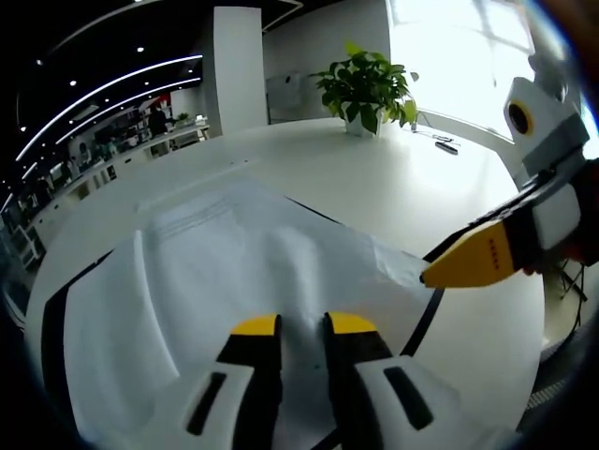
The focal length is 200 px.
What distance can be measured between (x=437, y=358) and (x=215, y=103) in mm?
2939

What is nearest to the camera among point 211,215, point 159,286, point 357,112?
point 159,286

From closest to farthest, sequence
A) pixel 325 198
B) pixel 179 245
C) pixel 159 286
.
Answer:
pixel 159 286 < pixel 179 245 < pixel 325 198

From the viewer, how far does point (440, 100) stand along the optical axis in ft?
4.365

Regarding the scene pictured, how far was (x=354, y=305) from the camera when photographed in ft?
0.402

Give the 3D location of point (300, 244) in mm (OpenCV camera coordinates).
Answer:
(-1, 18, 179)

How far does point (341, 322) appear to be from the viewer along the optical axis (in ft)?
0.324

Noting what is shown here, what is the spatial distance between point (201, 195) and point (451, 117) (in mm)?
2217

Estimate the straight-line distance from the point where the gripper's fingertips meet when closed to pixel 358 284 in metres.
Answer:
0.046

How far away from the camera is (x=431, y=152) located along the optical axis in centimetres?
50.9

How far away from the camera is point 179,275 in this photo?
0.147 meters

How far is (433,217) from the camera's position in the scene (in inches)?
8.56

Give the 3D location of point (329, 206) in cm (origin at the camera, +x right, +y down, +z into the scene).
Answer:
(3.5, -2.3, 24.7)

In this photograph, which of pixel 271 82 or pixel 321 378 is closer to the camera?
pixel 321 378

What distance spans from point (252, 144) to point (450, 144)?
0.880m

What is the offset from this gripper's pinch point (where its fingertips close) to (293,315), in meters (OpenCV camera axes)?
(-0.009, 0.001, 0.005)

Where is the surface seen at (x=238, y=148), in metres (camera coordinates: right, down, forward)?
(-0.200, -0.238, 0.563)

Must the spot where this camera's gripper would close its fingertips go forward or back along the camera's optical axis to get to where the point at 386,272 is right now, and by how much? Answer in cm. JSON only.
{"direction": "forward", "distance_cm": 2.5}

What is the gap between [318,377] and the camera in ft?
0.280

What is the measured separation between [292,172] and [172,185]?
270 millimetres

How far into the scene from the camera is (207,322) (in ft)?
0.371

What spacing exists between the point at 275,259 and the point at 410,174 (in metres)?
0.318

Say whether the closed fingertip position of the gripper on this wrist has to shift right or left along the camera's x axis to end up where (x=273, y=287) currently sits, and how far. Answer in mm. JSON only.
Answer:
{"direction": "left", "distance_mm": 25}

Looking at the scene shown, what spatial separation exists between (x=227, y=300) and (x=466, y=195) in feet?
1.320

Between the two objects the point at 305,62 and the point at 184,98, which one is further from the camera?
the point at 184,98

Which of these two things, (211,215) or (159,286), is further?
(211,215)

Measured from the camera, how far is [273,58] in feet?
8.427
